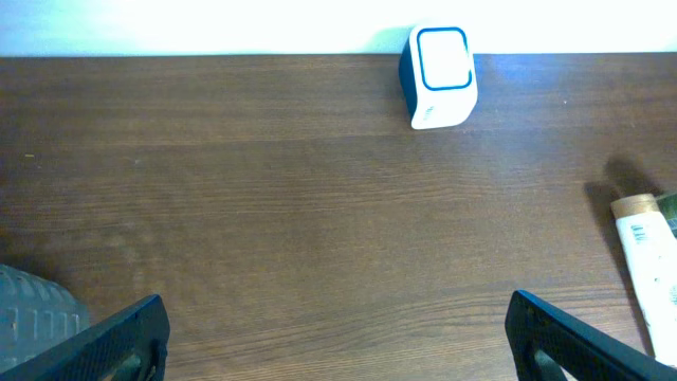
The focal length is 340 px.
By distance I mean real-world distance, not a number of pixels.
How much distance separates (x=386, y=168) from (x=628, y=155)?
0.406 meters

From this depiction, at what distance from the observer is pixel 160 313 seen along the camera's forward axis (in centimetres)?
9.3

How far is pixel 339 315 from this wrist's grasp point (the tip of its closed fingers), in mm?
330

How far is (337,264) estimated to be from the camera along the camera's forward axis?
1.398ft

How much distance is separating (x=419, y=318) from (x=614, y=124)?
0.470m

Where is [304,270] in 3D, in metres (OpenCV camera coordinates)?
(-0.045, 0.096, 0.418)

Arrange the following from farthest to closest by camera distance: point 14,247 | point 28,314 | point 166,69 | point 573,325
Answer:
point 166,69, point 14,247, point 28,314, point 573,325

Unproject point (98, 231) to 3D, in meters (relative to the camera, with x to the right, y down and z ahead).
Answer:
(-0.286, 0.047, 0.403)

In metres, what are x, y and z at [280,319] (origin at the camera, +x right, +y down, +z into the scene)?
(-0.069, 0.147, 0.396)

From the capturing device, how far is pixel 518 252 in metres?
0.463

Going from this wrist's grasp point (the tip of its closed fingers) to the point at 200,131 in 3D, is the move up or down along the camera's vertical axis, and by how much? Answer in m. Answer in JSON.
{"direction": "up", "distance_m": 0.114}

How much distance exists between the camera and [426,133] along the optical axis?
1.669 ft

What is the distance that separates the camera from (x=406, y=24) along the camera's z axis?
50.2cm

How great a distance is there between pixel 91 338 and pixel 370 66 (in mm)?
530

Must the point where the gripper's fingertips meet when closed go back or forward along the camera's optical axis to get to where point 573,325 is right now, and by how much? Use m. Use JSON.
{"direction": "back", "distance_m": 0.023}

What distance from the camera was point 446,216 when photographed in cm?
46.7

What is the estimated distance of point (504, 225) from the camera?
1.553 ft

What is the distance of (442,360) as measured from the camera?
403mm

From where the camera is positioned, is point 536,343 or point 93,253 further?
point 93,253

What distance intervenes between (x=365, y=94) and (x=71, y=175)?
40.4 cm

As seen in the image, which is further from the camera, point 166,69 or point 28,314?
point 166,69

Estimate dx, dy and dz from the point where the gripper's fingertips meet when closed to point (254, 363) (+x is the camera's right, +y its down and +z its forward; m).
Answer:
(-0.094, 0.156, 0.281)

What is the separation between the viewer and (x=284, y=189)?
45.1 cm

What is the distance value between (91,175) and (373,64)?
42.2cm

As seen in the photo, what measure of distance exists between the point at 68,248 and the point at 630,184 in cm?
78.0

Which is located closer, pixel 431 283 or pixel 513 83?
pixel 431 283

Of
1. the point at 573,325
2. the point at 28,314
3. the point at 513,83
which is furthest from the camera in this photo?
the point at 513,83
